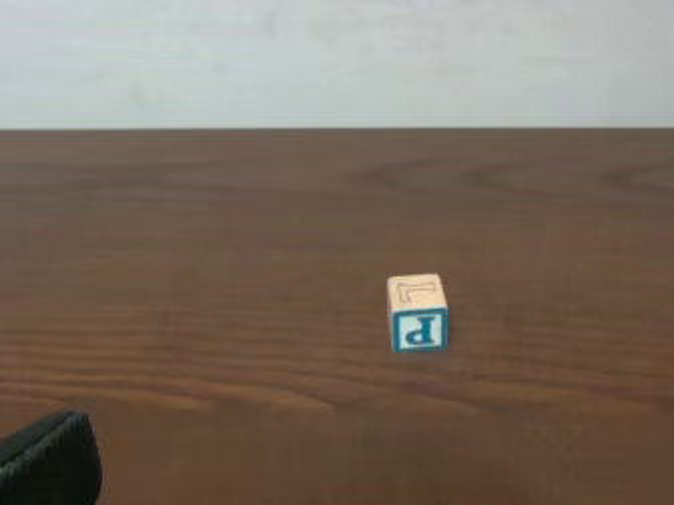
1. Would you say the blue-lettered block is less than 130 mm from the gripper's fingertips?
Options: Yes | No
No
